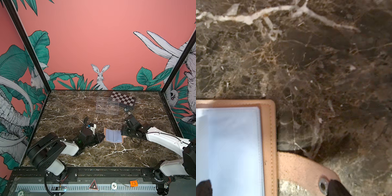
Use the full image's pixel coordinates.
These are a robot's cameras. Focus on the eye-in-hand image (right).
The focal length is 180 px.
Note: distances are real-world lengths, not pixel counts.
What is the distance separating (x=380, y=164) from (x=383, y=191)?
0.77 inches

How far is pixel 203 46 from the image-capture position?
15.8 cm

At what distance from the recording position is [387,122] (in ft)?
0.486

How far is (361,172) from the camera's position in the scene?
6.02 inches

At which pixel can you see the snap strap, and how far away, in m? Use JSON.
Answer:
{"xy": [303, 171], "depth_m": 0.153}

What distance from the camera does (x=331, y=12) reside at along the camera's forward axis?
14.5 centimetres

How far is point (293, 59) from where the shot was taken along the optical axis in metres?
0.151

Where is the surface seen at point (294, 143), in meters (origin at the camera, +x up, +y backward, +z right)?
(-0.035, -0.156, -0.002)

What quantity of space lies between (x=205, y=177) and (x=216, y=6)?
14.0 centimetres

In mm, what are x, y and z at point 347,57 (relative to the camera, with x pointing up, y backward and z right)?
(30, -147, 39)

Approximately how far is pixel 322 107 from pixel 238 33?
92 millimetres

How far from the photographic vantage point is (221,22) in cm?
15.4

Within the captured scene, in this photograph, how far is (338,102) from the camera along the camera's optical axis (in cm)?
15.0

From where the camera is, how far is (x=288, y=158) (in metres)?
0.155
